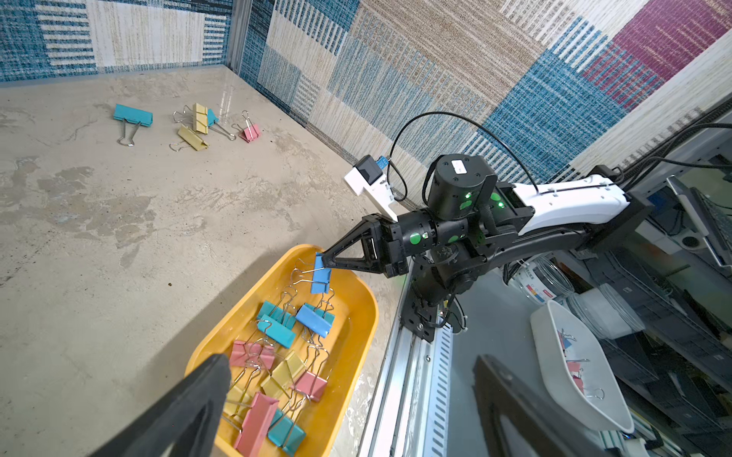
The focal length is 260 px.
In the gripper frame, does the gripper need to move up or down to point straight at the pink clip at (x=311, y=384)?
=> It's down.
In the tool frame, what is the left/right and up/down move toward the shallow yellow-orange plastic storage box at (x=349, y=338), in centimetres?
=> It's 0.7 centimetres left and 23.7 centimetres down.
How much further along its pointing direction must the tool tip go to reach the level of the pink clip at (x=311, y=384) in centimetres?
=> Roughly 13.7 centimetres ahead of the tips.
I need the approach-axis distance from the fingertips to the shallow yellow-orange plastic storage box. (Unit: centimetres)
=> Something like 21.0 centimetres.
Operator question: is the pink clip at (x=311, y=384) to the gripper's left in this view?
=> Yes.
